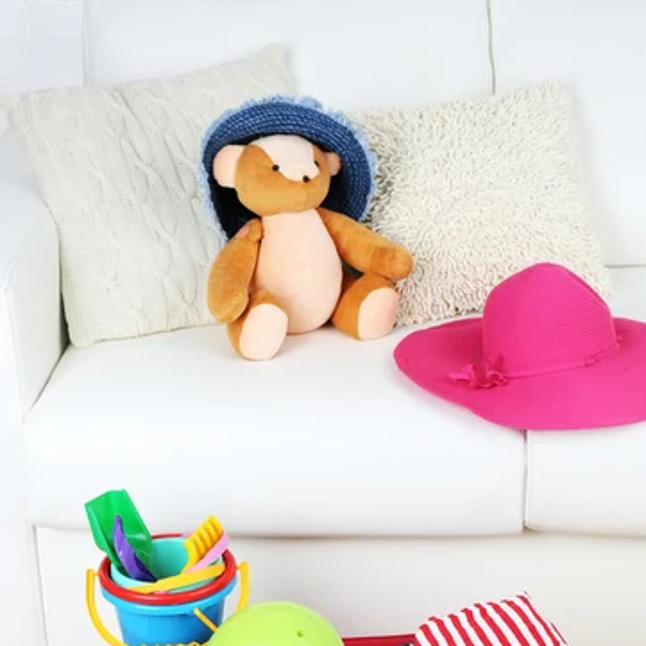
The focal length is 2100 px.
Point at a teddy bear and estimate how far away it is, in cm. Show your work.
Location: (296, 235)
Edges: (269, 101), (315, 328)
Size in pixels = sqrt((315 - 269)**2 + (328 - 101)**2) = 232 px
True size ~ 34.3 cm
Depth = focal length * true size / size in pixels = 2100 * 34.3 / 232 = 310.5 cm
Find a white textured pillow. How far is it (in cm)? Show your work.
Location: (480, 195)
Edges: (371, 226), (578, 165)
Size in pixels = sqrt((578 - 371)**2 + (226 - 165)**2) = 216 px
True size ~ 33.0 cm
Depth = focal length * true size / size in pixels = 2100 * 33.0 / 216 = 320.8 cm
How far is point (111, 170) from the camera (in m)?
3.167
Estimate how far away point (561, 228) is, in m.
3.206
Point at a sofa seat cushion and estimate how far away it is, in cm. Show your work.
Location: (265, 442)
Edges: (29, 417), (523, 467)
Size in pixels = sqrt((523 - 29)**2 + (467 - 417)**2) = 497 px
True size ~ 68.1 cm
Depth = focal length * true size / size in pixels = 2100 * 68.1 / 497 = 287.7 cm
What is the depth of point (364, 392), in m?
2.927
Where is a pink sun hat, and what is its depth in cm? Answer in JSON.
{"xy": [553, 357], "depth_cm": 294.0}
